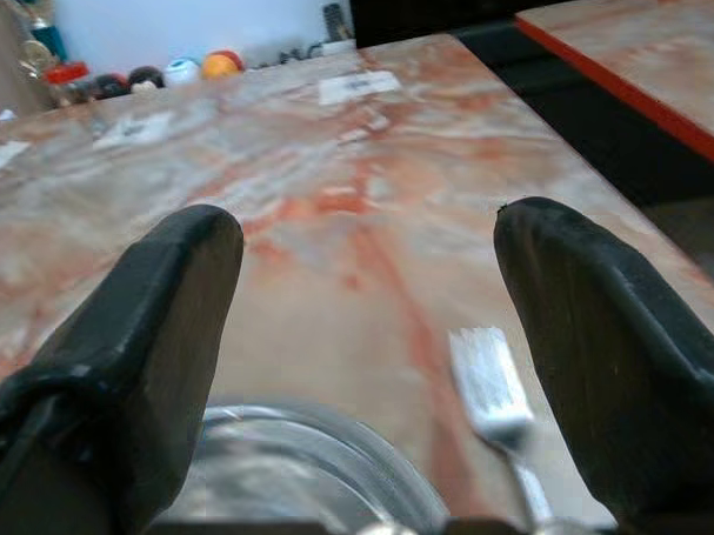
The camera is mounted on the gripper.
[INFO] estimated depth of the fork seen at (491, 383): 205 mm
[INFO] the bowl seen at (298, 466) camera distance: 185 mm
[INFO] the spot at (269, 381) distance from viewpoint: 227 mm
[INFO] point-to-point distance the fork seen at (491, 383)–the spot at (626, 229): 147 mm
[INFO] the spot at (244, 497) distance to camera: 177 mm
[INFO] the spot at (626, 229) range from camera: 281 mm
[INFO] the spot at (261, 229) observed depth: 350 mm
